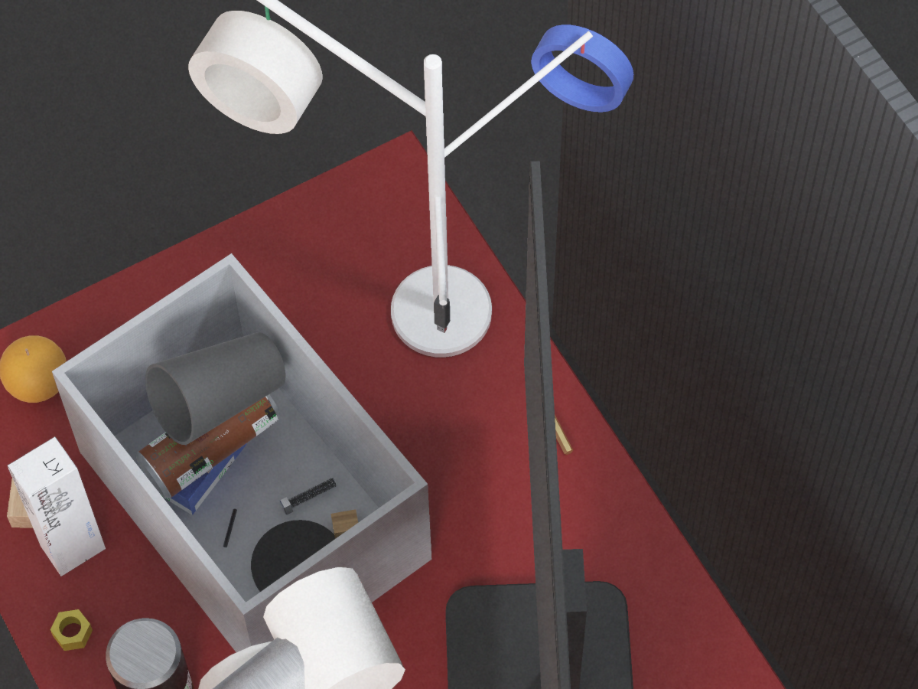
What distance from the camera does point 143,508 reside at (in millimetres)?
2203

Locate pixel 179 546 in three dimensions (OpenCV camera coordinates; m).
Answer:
(-0.250, 0.180, 2.152)

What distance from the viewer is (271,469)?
2.321 meters

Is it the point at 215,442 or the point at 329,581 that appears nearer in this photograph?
the point at 329,581

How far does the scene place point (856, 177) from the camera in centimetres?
203.9

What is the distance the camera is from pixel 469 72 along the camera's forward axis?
3.295 meters

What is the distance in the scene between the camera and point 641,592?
7.418 feet

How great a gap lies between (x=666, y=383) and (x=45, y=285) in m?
0.870

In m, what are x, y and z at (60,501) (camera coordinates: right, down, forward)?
(-0.357, 0.141, 2.157)

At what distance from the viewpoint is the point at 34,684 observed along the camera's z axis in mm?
2886

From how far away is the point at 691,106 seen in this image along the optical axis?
7.568 ft

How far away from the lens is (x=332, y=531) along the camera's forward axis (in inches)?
90.17

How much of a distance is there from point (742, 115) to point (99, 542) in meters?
0.720

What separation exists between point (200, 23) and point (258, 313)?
3.849 feet

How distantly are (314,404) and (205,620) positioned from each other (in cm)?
22.6

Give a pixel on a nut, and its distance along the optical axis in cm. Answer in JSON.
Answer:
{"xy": [66, 620], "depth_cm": 224.3}

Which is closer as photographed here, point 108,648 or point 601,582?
point 108,648

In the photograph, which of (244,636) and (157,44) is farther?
(157,44)
